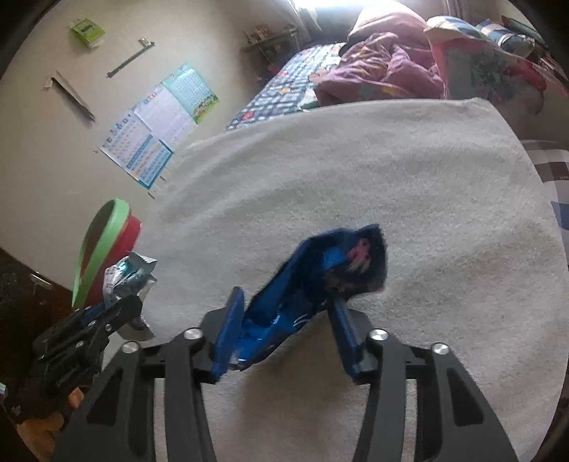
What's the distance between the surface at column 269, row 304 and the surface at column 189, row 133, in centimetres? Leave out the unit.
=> 202
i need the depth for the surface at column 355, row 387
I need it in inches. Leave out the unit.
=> 4
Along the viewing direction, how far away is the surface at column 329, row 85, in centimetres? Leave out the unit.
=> 62
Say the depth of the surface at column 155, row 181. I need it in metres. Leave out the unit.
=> 1.49
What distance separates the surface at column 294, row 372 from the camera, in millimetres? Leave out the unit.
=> 127
